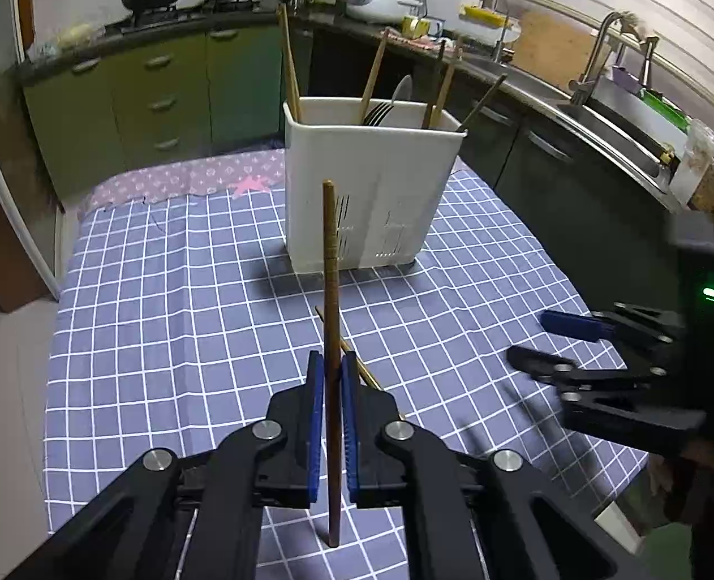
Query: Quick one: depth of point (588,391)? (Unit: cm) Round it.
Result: About 15 centimetres.
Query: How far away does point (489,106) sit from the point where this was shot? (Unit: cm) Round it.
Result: Roughly 79 centimetres.
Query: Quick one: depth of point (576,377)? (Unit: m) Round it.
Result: 0.17 metres or so.
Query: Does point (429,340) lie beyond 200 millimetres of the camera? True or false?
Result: true
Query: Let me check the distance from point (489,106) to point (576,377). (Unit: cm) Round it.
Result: They're about 86 centimetres apart.
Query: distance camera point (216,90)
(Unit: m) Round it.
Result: 1.39 metres or so.
